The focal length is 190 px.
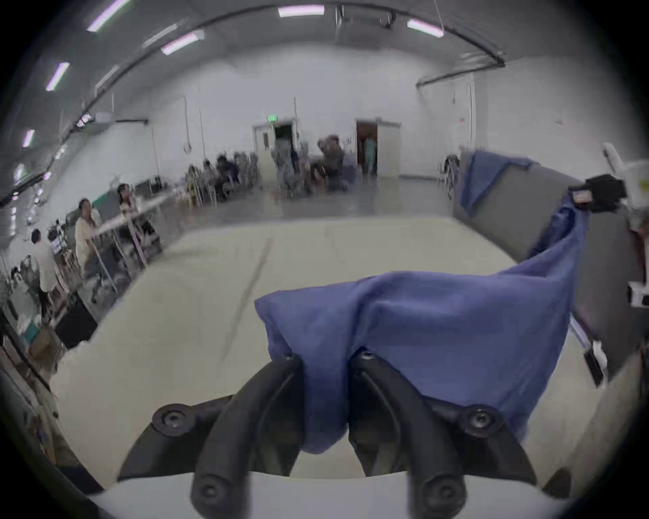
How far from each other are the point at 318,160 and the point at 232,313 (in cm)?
391.7

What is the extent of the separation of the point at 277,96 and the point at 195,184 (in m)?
3.989

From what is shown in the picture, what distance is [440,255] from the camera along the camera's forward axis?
0.754 meters

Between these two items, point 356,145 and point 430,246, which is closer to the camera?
point 430,246

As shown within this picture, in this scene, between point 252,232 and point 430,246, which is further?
point 252,232

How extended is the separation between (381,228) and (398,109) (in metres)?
7.045

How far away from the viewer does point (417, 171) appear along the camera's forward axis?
6443 mm

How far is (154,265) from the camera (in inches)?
30.56

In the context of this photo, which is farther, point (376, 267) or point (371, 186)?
point (371, 186)

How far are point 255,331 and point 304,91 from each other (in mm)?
7188

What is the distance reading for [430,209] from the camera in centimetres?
311.6

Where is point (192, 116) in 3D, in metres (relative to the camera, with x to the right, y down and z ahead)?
(-4.755, -5.189, 4.547)

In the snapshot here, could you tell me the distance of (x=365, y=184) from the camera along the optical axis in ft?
16.834

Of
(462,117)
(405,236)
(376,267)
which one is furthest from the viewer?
(462,117)

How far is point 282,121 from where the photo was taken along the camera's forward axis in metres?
5.239

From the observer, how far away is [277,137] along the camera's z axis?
5.518 m

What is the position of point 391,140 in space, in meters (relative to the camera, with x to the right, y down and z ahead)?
(2.413, -4.311, 5.799)

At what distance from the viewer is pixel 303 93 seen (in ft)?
15.658

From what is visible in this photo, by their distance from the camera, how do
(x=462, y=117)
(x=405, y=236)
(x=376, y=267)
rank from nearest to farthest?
(x=376, y=267) → (x=405, y=236) → (x=462, y=117)

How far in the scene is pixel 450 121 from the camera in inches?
206.51

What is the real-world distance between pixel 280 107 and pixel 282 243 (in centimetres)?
654.9

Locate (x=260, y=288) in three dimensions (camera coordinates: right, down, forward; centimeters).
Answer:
(-21.8, 9.5, 62.3)

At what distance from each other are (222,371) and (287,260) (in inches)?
19.54
